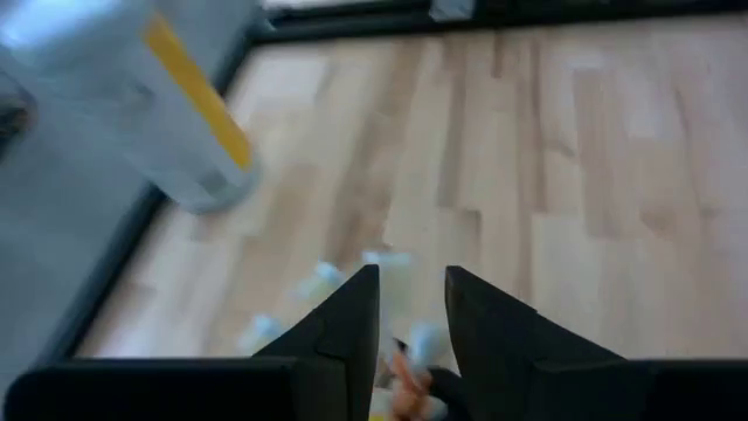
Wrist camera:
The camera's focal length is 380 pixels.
Input: How far should I advance the hand so its fingertips are level with the orange handle @ (406,379)?
A: 7 cm
B: 4 cm
C: 12 cm
D: 3 cm
Output: C
Input: To get the orange handle @ (406,379) straight ahead of the gripper, up or down in its camera view?
A: up
B: down
Output: B
